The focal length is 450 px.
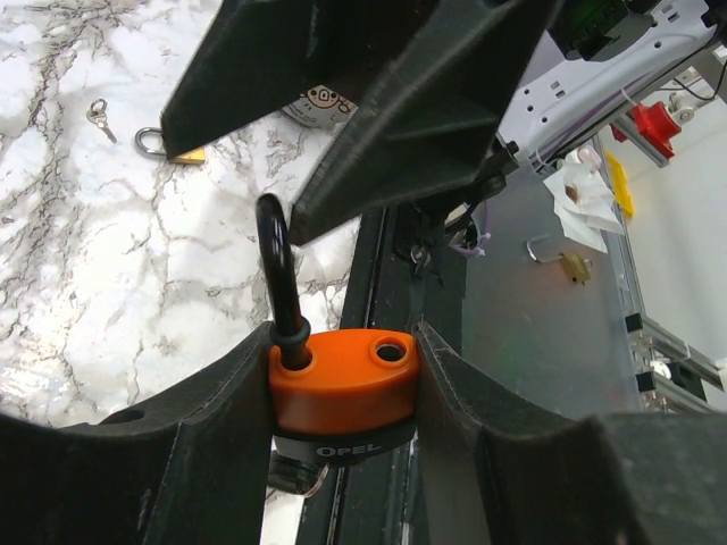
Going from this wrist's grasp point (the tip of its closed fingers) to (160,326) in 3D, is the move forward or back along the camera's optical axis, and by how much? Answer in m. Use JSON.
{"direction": "forward", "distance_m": 0.195}

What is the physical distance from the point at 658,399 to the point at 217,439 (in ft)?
2.659

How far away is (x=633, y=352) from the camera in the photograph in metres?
0.753

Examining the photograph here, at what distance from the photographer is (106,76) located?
405mm

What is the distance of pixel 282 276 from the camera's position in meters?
0.102

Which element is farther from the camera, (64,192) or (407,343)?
(64,192)

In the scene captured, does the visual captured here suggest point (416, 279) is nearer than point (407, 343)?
No

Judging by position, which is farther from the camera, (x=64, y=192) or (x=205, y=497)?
(x=64, y=192)

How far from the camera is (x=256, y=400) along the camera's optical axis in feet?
0.359

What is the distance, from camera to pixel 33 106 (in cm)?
35.7

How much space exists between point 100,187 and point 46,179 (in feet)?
0.120

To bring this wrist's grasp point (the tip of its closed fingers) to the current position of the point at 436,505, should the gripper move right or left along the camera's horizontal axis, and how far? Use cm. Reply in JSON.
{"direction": "right", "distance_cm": 2.2}

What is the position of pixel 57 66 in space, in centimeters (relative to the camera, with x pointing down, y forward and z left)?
(-18.4, 38.2, 26.9)

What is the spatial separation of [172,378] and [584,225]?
2.531 feet

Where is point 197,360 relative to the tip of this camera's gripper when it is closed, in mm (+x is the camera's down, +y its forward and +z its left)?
(46, 200, 127)

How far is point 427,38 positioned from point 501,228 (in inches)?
23.39

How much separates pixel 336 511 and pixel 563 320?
0.463m

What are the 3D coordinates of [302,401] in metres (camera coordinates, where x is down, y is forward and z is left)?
(0.033, 0.117, 0.017)

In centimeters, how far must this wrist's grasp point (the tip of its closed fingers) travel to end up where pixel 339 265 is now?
32.4

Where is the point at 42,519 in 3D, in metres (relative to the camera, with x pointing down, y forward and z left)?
(0.024, 0.043, 0.032)

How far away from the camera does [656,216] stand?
102.47 inches

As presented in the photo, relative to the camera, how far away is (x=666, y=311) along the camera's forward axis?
7.508 ft

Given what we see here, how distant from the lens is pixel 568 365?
24.79 inches

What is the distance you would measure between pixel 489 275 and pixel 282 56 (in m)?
0.502

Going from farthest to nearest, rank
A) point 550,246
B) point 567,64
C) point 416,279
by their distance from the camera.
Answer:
point 550,246 > point 416,279 > point 567,64

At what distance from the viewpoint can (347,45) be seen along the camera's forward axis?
0.170m

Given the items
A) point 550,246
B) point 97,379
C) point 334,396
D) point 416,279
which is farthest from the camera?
point 550,246
